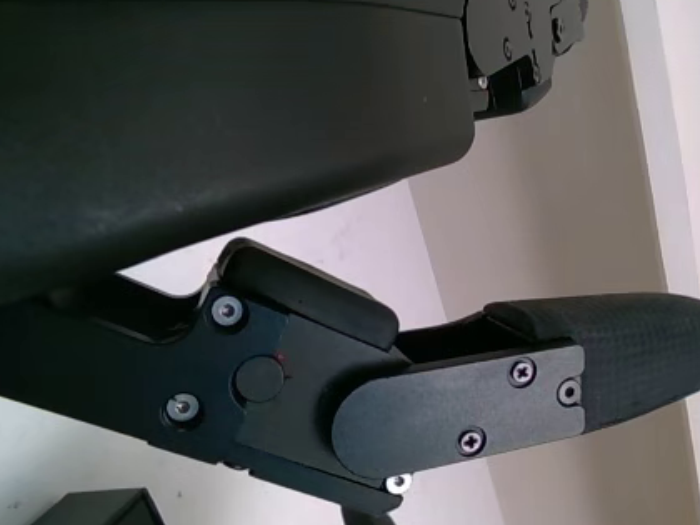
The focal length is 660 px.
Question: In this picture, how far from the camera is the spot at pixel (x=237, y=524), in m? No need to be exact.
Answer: 0.29

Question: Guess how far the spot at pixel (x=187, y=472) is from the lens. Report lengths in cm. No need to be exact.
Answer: 27

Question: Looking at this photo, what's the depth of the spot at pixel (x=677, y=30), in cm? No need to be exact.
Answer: 39

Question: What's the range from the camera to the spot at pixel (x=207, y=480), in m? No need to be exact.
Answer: 0.28

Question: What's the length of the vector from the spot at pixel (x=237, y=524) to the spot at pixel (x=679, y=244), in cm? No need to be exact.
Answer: 32

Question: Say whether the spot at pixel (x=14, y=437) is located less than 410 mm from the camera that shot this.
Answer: yep

